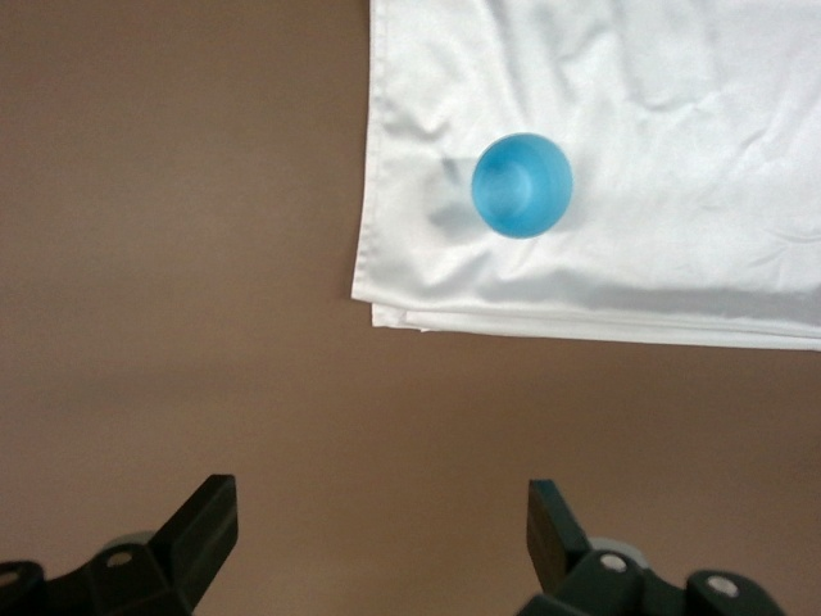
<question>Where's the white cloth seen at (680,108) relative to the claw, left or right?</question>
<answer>Right</answer>
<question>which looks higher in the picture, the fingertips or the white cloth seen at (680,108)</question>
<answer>The white cloth seen at (680,108)</answer>
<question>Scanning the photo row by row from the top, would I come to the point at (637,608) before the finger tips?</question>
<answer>No</answer>
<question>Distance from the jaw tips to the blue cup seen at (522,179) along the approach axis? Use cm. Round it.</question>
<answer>21 cm</answer>
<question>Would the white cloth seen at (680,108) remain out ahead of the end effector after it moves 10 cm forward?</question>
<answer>Yes</answer>
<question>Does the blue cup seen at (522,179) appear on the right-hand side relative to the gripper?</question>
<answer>Yes</answer>
